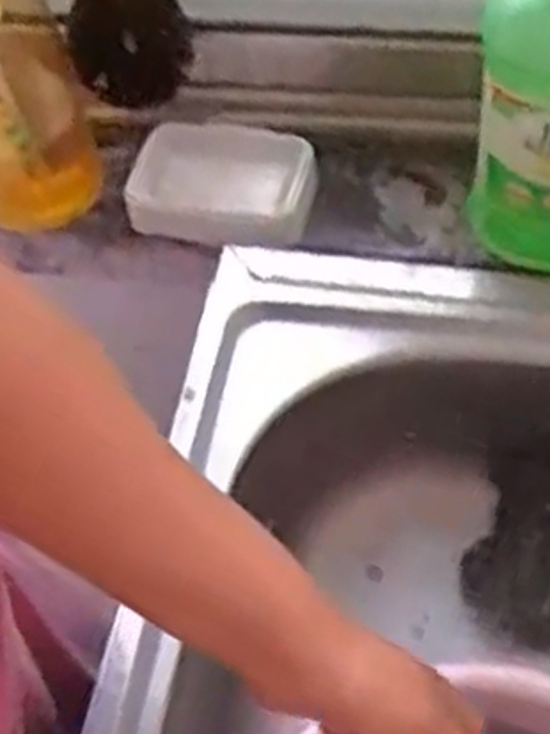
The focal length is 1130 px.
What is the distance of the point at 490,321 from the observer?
2.348 ft

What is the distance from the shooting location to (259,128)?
0.833 meters

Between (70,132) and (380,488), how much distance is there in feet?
1.093

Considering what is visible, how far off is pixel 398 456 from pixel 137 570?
0.332 m

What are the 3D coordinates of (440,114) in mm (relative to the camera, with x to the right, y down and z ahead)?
(117, -178, 802)

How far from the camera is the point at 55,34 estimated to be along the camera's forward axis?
0.784 m

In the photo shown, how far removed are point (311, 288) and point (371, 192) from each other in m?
0.120

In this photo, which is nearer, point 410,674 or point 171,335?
point 410,674

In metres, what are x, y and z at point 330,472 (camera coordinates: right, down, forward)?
(0.039, 0.073, 0.776)

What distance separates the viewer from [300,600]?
46.6 centimetres

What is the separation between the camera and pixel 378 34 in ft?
2.531

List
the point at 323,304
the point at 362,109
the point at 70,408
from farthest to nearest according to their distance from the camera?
the point at 362,109
the point at 323,304
the point at 70,408

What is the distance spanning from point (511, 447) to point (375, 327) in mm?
122

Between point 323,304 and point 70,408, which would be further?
point 323,304

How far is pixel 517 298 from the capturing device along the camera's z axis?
72.6cm

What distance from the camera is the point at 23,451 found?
456 millimetres

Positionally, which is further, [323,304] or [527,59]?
[323,304]

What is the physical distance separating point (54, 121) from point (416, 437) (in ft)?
1.102

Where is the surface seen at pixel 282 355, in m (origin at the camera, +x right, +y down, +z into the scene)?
(0.005, -0.007, 0.707)

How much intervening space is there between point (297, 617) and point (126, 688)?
18.1cm

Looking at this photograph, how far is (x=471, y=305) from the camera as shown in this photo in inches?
28.54

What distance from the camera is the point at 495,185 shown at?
72.9cm

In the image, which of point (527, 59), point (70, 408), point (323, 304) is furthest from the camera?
point (323, 304)
